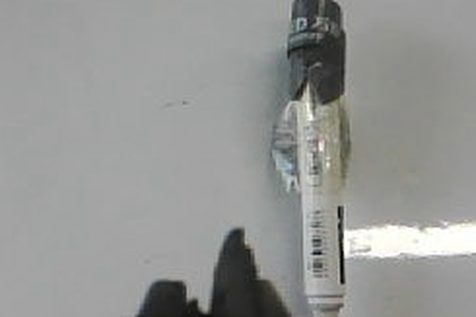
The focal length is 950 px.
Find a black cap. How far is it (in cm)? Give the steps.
Location: (317, 53)
Edge pixels: (288, 46), (344, 46)
Apparent span = 344 − 288 = 56 px
Physical span ≈ 2.0 cm
Distance from the camera = focal length × physical span ÷ apparent span = 950 × 2.0 ÷ 56 = 33.9 cm
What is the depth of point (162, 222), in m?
0.36
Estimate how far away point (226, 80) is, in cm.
37.3
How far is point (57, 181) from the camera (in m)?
0.37
